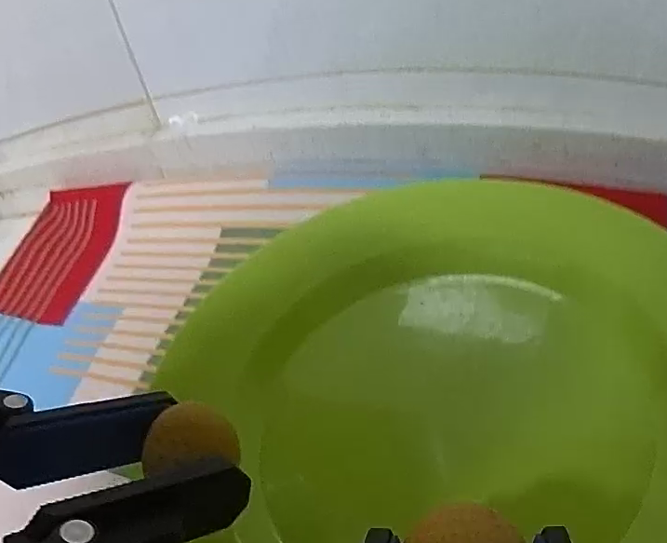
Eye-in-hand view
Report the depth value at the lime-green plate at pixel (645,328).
17.4 centimetres.

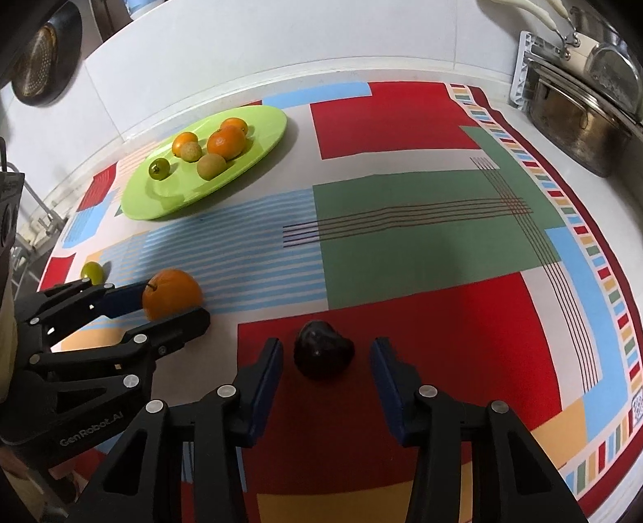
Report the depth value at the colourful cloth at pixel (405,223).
16.6 centimetres.

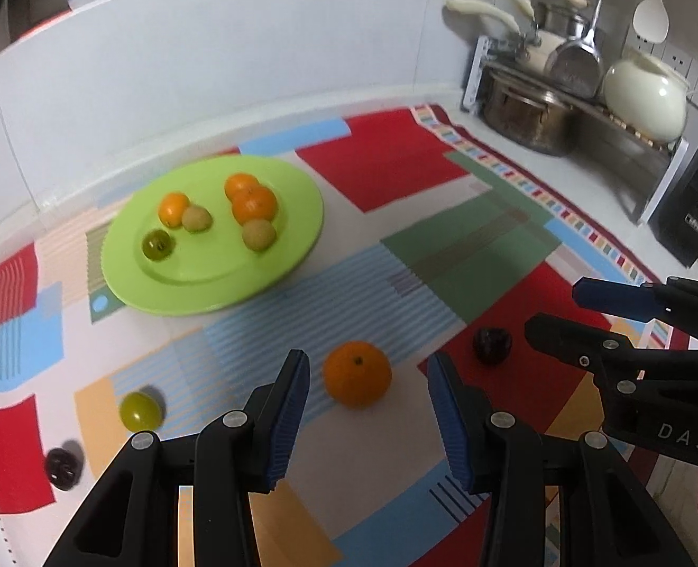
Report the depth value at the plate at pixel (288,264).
24.1 centimetres.

